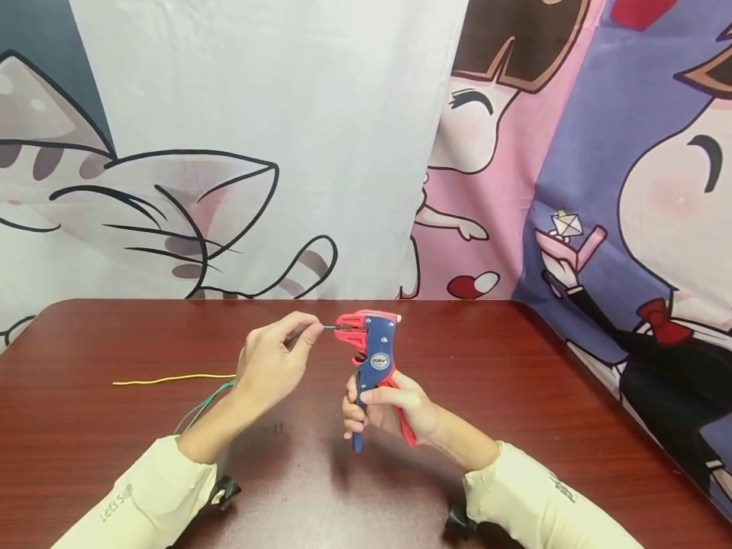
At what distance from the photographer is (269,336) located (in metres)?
0.36

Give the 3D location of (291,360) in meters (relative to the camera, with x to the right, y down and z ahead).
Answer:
(-0.079, 0.101, 0.374)

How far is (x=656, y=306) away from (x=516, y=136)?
352 mm

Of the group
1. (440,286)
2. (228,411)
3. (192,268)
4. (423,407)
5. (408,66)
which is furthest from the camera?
(440,286)

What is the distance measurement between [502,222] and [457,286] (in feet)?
0.58

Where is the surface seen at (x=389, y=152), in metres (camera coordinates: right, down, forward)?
(0.037, -0.220, 0.586)

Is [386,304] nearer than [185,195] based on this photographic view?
No

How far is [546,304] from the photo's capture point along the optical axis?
785 millimetres

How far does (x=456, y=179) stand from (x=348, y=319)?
0.39 metres

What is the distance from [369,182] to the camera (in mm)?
613

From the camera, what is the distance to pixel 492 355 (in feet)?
2.22

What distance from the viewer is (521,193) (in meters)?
0.69

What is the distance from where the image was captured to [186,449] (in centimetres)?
31.6

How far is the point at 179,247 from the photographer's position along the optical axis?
0.63 m

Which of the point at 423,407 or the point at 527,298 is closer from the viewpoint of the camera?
the point at 423,407

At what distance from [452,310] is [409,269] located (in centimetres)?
14.4

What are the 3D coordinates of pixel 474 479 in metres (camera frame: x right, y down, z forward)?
(0.112, 0.236, 0.382)

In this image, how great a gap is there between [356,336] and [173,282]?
0.46 m

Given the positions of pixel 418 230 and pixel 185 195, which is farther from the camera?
pixel 418 230

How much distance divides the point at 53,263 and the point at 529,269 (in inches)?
35.57

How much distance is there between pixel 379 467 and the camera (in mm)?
464

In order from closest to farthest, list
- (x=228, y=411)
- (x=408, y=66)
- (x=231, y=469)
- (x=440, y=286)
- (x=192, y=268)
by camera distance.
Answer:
(x=228, y=411), (x=231, y=469), (x=408, y=66), (x=192, y=268), (x=440, y=286)

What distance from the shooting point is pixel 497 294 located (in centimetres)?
83.7
